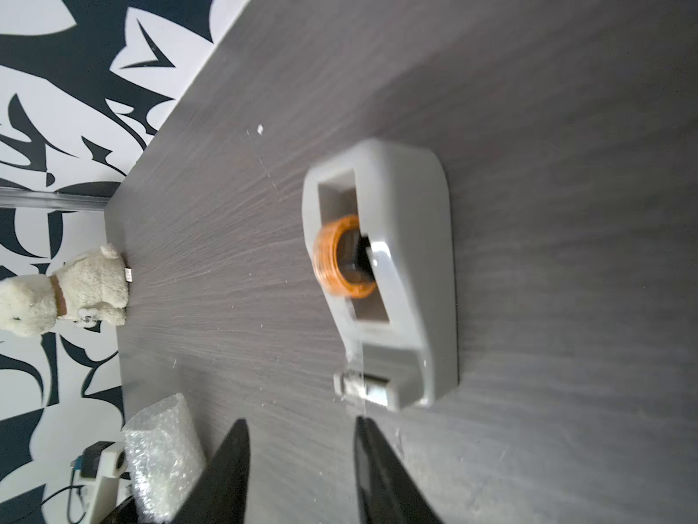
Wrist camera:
Query: whether pixel [414, 287] is farther from the viewer than pixel [171, 129]
A. No
B. Yes
Result: A
Query: whether pixel [565, 503] is farther from the viewer than pixel [217, 33]
A. No
B. Yes
Result: A
Query: whether pixel [589, 238] is farther from the viewer than pixel [421, 437]
A. Yes
B. No
Result: B
